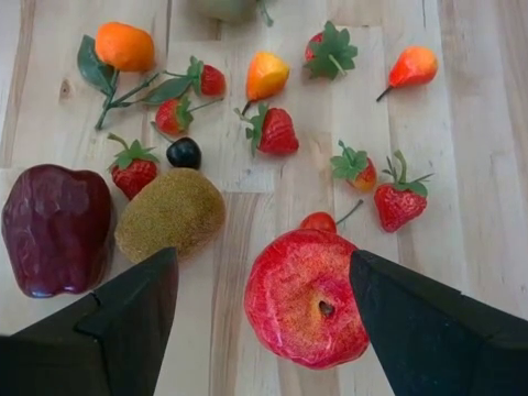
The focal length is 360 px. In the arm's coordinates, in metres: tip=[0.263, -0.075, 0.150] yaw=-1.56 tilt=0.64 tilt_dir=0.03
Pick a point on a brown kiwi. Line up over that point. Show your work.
Brown kiwi: at (171, 212)
Going straight down, the gripper lands at: (254, 282)
Gap right in the picture ≈ -0.049 m
Gap up in the picture ≈ 0.041 m
Picture right, in the arm's axes = (cos(yaw), sin(yaw)) = (cos(-1.56), sin(-1.56)) = (0.011, -1.000)
Picture up, in the arm's axes = (-sin(yaw), cos(yaw)) = (1.000, 0.011)
Move = gap right × picture right + gap up × picture up = -0.049 × (0.011, -1.000) + 0.041 × (1.000, 0.011) = (0.040, 0.049) m
New position = tip + move = (0.263, -0.075) + (0.040, 0.049) = (0.303, -0.026) m
Distance to move = √(0.040² + 0.049²) = 0.063 m
Lined up already (within 0.02 m)? 0.063 ≥ 0.02, so no
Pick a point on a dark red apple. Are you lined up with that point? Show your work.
Dark red apple: at (57, 229)
Going straight down, the gripper lands at: (254, 282)
Gap right in the picture ≈ -0.115 m
Gap up in the picture ≈ 0.030 m
Picture right, in the arm's axes = (cos(yaw), sin(yaw)) = (cos(-1.56), sin(-1.56)) = (0.011, -1.000)
Picture up, in the arm's axes = (-sin(yaw), cos(yaw)) = (1.000, 0.011)
Move = gap right × picture right + gap up × picture up = -0.115 × (0.011, -1.000) + 0.030 × (1.000, 0.011) = (0.029, 0.115) m
New position = tip + move = (0.263, -0.075) + (0.029, 0.115) = (0.292, 0.040) m
Distance to move = √(0.029² + 0.115²) = 0.119 m
Lined up (within 0.02 m)? 0.119 ≥ 0.02, so no
